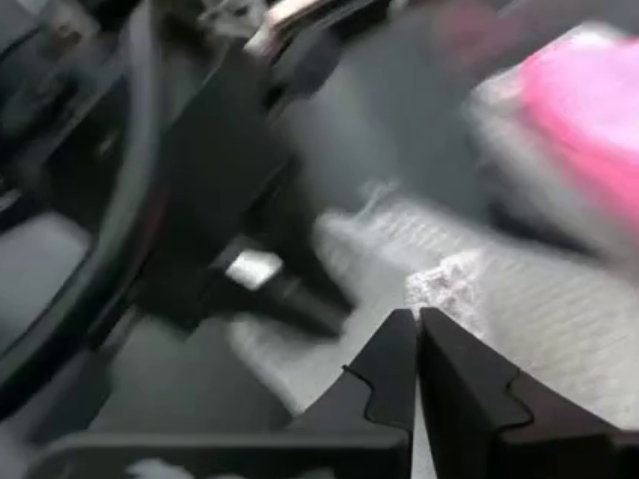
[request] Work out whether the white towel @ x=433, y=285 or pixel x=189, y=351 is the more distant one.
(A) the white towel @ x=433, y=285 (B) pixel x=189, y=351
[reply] (B) pixel x=189, y=351
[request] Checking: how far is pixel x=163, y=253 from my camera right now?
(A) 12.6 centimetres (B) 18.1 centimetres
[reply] (B) 18.1 centimetres
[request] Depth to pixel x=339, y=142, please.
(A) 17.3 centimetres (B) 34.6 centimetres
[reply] (B) 34.6 centimetres
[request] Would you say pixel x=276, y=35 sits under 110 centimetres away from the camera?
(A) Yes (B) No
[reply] (A) Yes
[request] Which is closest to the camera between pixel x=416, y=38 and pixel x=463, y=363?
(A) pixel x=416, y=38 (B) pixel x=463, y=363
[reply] (B) pixel x=463, y=363
